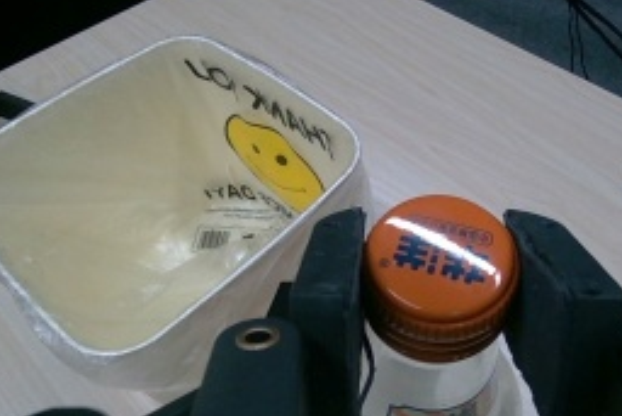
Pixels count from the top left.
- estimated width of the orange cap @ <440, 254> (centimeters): 2.5
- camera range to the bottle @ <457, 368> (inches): 3.7
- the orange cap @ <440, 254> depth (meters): 0.091
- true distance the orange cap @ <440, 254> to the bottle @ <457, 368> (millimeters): 21
